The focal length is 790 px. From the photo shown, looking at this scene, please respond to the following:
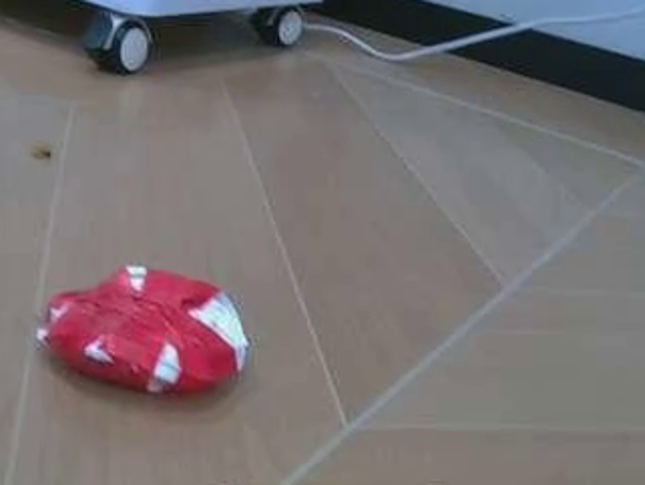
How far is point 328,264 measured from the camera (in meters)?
0.494

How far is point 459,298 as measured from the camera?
18.98 inches

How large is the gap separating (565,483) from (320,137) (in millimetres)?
440

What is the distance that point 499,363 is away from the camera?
0.423 metres

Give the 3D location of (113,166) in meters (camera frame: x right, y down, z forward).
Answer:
(-0.152, -0.054, 0.575)

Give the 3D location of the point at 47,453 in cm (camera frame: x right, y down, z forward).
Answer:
(-10.9, 8.3, 30.0)

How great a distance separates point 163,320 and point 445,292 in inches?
8.11

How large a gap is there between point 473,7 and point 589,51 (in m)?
0.174

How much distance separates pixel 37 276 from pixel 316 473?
198mm

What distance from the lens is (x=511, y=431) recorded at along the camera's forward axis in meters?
0.368

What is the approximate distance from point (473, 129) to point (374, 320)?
0.432m

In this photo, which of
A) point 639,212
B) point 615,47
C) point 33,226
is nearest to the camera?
point 33,226

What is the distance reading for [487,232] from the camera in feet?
1.930

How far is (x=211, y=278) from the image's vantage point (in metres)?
0.451

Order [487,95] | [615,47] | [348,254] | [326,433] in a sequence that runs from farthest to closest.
[615,47] → [487,95] → [348,254] → [326,433]

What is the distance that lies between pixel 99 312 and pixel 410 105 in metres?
0.595

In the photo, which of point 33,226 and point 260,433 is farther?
point 33,226

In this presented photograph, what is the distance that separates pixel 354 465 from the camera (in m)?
0.327

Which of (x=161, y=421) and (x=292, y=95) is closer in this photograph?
(x=161, y=421)

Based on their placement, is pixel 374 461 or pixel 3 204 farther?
pixel 3 204

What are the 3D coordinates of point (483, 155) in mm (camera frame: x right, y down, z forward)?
(149, -79, 753)

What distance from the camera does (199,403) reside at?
1.135 feet

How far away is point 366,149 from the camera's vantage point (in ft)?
2.333
